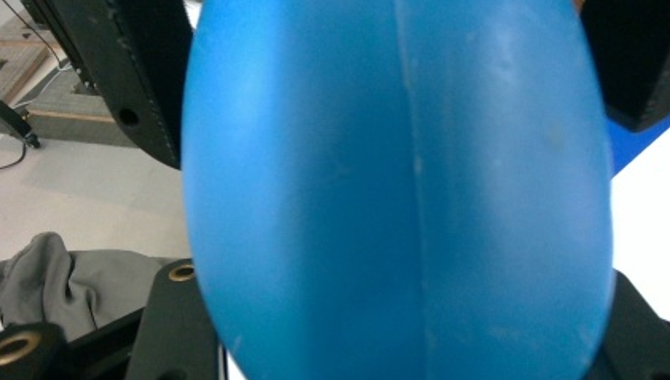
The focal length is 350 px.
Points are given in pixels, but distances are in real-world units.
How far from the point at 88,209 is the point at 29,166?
339 millimetres

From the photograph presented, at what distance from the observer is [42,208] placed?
112.3cm

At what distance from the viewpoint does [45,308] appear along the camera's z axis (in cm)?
35.7

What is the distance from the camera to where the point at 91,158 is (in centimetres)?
125.0

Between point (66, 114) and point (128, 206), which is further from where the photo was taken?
point (66, 114)

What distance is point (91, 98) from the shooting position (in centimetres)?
140.4

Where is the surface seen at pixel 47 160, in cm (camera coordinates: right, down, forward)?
(-104.4, -10.7, 124.5)

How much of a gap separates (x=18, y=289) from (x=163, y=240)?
2.390 feet

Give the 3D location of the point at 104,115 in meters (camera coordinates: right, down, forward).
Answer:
(-0.903, -0.291, 1.348)

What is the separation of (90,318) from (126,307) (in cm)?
3.2

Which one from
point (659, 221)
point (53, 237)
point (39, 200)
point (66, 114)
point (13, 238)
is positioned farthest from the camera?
point (66, 114)

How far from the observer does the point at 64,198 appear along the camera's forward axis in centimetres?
114.6

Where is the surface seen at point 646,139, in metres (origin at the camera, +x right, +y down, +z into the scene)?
(0.272, -0.044, 0.300)

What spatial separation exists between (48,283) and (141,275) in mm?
94

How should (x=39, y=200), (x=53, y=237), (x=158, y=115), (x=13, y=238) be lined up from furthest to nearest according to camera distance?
(x=39, y=200)
(x=13, y=238)
(x=53, y=237)
(x=158, y=115)

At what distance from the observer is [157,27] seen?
0.188 ft

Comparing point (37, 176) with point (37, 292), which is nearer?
point (37, 292)

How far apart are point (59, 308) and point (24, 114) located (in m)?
1.447

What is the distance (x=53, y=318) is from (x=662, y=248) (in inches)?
23.35

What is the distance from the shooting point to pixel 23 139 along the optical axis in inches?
50.00

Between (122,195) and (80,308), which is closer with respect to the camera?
(80,308)

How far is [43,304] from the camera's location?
0.362 meters

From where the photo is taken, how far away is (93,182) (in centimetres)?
118.5
